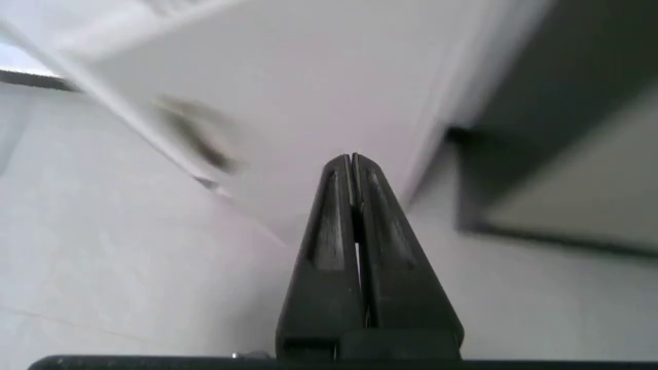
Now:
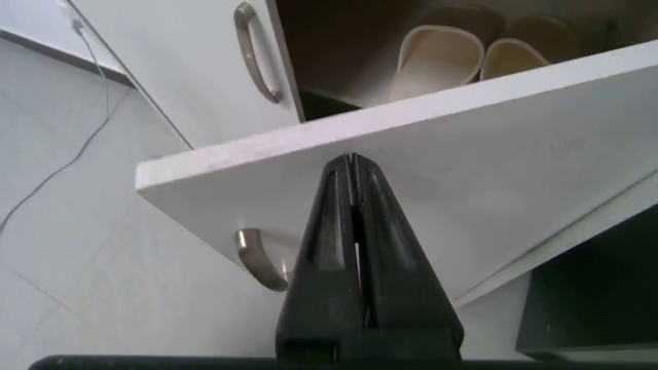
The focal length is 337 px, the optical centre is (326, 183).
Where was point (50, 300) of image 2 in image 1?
[20, 314]
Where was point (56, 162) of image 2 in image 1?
out of view
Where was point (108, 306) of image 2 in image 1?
[84, 302]
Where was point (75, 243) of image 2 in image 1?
[27, 254]
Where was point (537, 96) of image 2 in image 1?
out of view
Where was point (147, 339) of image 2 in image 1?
[134, 319]
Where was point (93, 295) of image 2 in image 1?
[64, 297]
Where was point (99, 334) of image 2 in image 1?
[84, 329]
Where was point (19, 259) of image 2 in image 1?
out of view
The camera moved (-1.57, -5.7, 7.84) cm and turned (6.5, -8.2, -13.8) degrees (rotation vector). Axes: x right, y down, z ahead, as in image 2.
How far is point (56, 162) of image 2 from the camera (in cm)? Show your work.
Same point in image 1: out of view, so can't triangulate
Estimated depth ~ 118.0 cm
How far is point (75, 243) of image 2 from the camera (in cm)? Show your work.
Same point in image 1: (27, 254)
Lens distortion: small
Corrected for the turn = (27, 254) rotated by (-6.5, 8.2, 13.8) degrees = (88, 222)
Parallax in y = 222 - 243 = -21 px
Pixels from centre = 222 - 183 = 39 px
Depth = (focal length * move down - pixels from centre * move ahead) / parallax = (337 * (-5.7) - 39 * 7.84) / (-21) = (-1920.9 - 305.76) / (-21) = -2226.66 / (-21) = 106.0 cm
